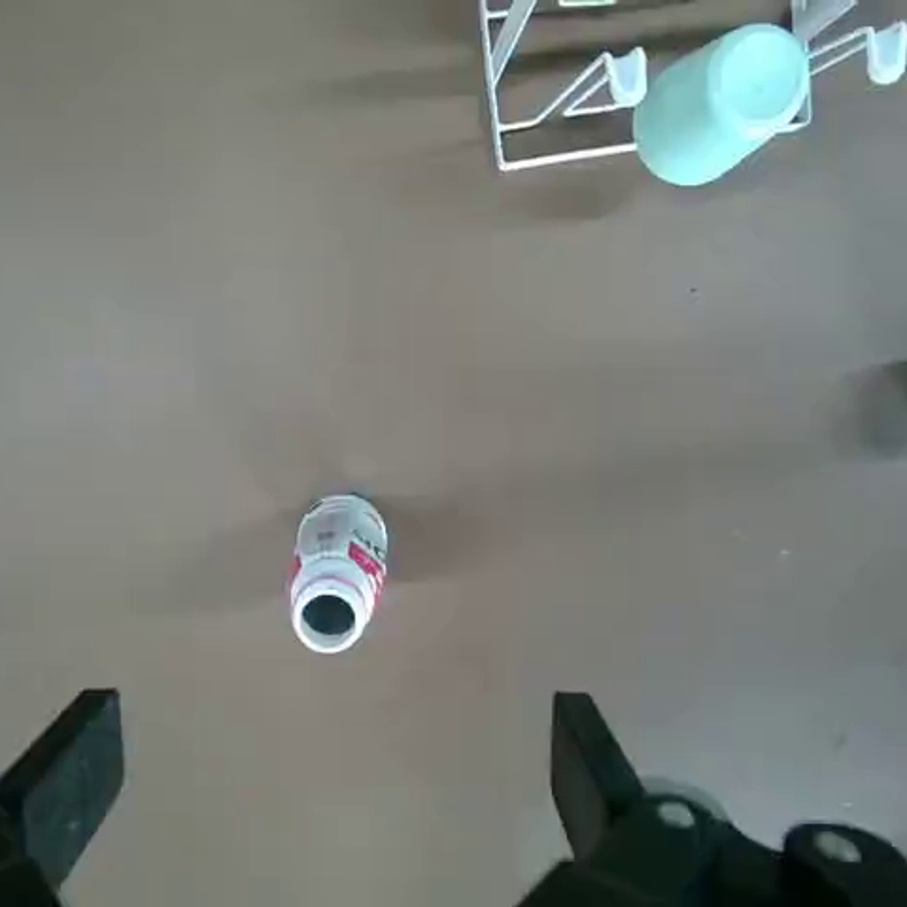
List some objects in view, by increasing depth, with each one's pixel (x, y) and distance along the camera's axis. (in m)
light blue cup: [720, 102], 0.387 m
white plastic bottle: [341, 550], 0.434 m

